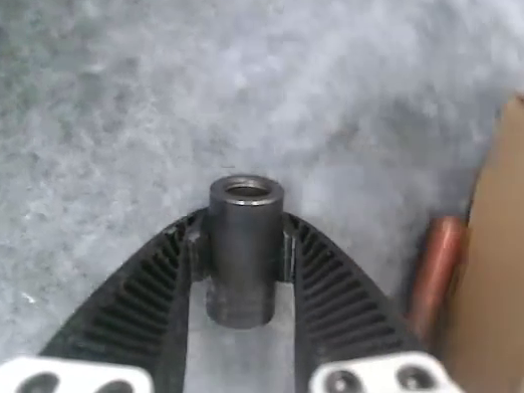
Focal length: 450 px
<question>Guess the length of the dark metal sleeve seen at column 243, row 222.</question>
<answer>38 millimeters</answer>
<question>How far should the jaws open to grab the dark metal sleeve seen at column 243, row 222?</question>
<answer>17 millimeters</answer>
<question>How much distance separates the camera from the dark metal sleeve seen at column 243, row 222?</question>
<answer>105 millimeters</answer>
